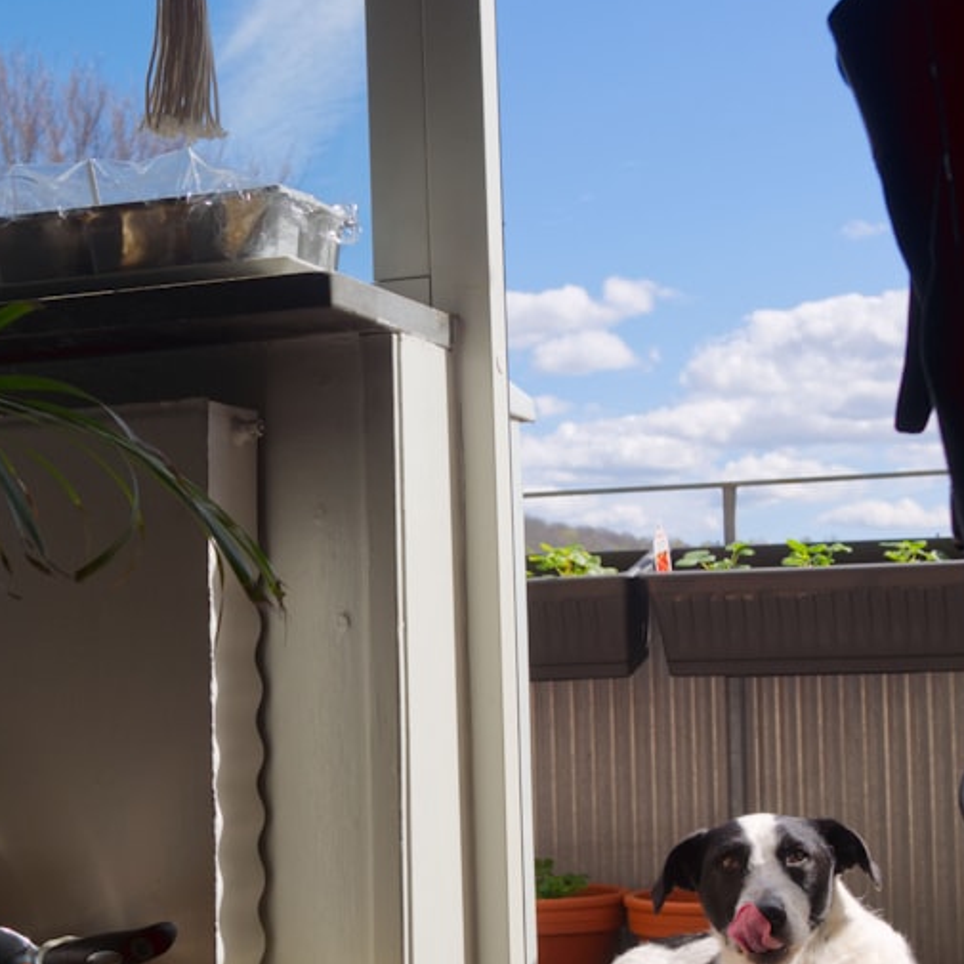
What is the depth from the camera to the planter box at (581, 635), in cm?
274.0
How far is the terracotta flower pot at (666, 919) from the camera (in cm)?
272.3
